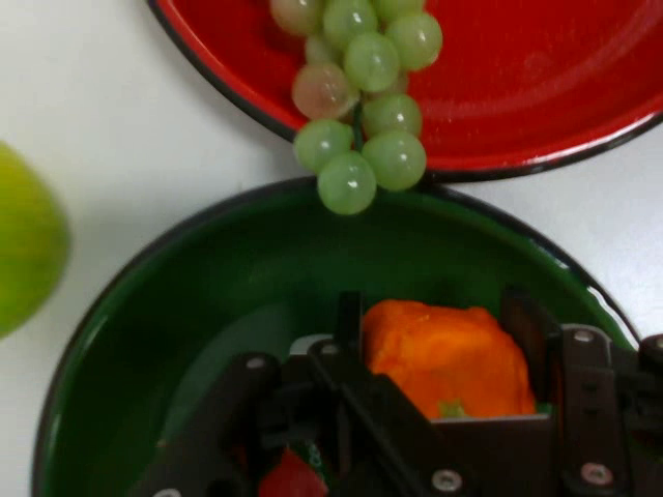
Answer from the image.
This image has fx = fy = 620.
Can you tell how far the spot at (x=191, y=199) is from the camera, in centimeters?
24.7 cm or so.

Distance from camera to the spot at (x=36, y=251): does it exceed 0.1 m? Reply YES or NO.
YES

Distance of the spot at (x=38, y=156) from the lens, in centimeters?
It's roughly 25.1 cm from the lens.

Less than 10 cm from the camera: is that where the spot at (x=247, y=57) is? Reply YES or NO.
NO

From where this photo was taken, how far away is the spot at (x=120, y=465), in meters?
0.238 m, roughly.

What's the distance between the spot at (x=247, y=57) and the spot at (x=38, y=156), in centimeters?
9.5 cm

